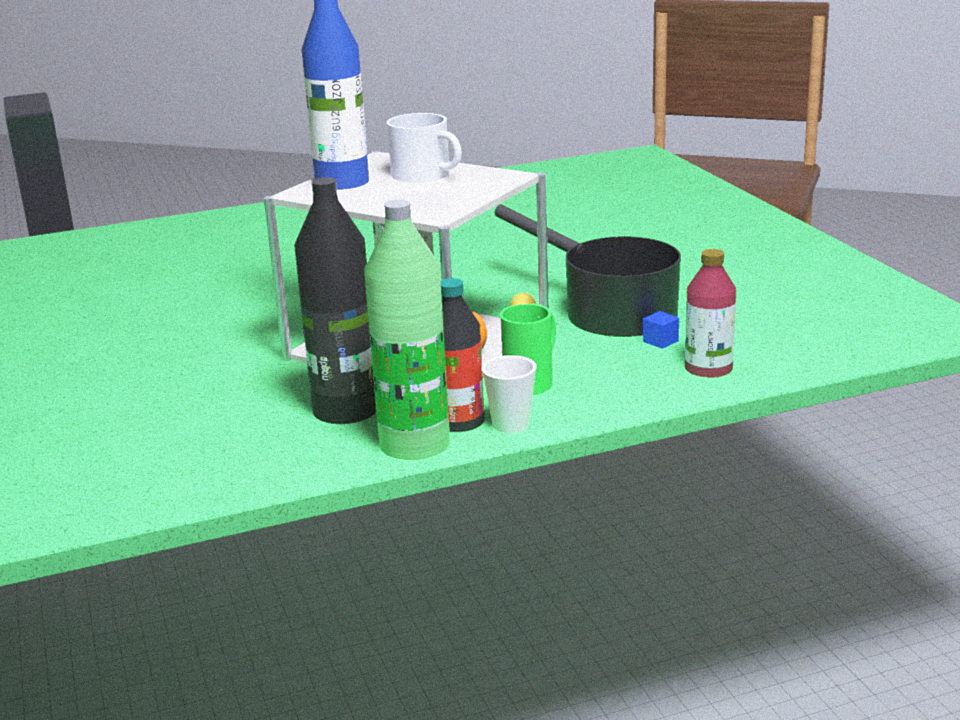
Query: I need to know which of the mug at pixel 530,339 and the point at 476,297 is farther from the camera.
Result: point at 476,297
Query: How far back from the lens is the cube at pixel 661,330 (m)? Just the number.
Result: 1.81
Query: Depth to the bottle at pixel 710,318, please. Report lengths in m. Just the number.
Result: 1.69
